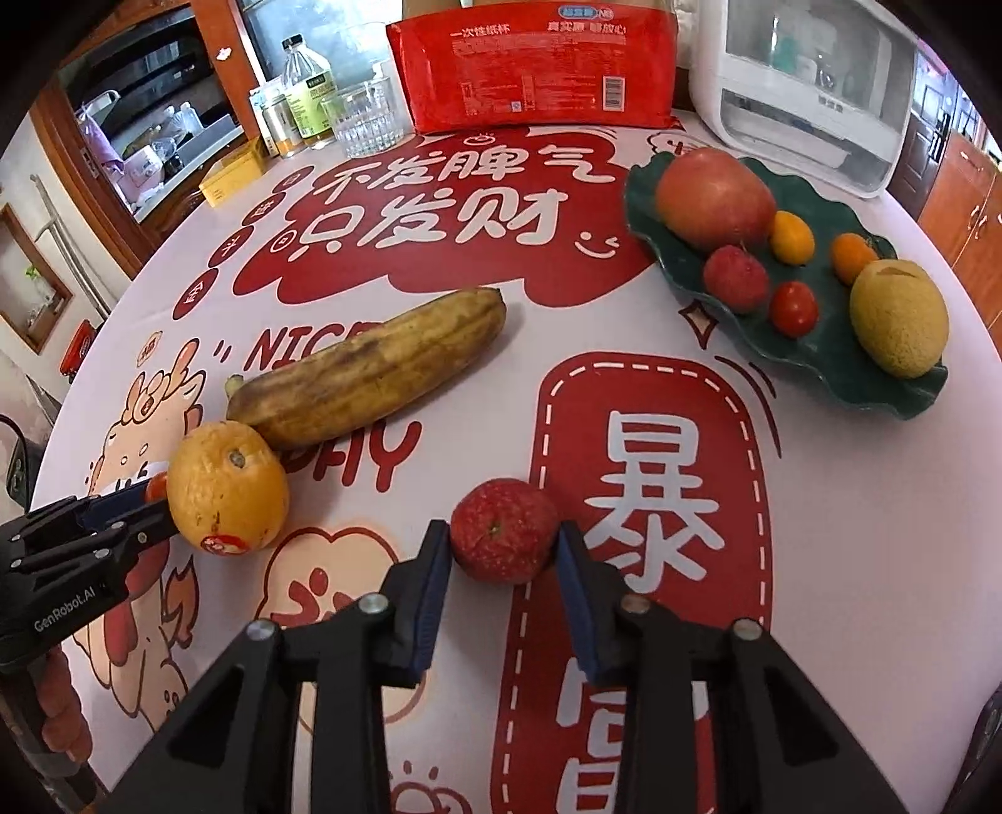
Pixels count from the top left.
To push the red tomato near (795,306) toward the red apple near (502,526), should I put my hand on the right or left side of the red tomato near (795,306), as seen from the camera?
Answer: Right
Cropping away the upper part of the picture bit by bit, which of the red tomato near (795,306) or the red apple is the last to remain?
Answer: The red apple
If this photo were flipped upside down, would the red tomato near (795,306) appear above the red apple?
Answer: No
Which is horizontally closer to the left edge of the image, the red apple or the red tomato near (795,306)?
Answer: The red apple
